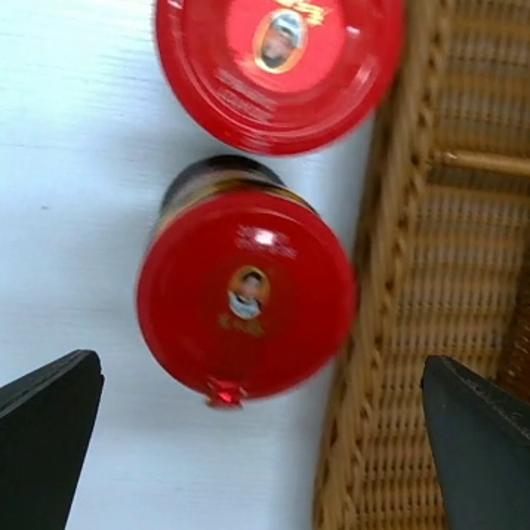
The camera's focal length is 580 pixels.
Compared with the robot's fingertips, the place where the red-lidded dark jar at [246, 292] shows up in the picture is higher.
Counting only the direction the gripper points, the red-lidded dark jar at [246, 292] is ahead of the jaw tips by 2.8cm.
